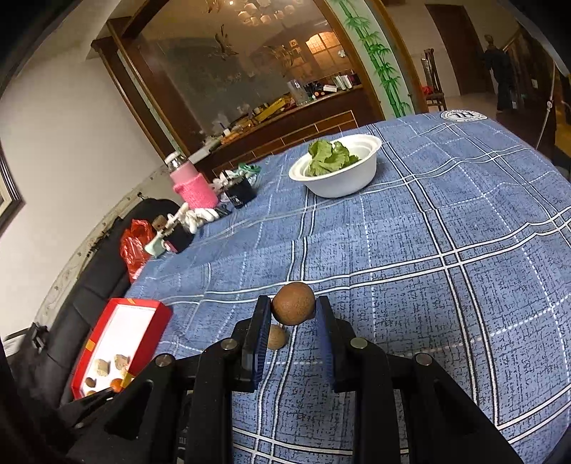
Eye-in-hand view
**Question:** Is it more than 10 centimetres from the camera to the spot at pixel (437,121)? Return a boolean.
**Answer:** true

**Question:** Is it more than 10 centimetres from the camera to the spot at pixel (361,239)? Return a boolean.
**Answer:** true

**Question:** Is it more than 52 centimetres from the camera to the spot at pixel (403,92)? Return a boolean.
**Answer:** true

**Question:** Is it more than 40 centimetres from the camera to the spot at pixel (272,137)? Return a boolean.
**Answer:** true

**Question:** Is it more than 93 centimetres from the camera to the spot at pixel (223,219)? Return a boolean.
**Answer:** false

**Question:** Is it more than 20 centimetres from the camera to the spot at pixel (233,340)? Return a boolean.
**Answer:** false

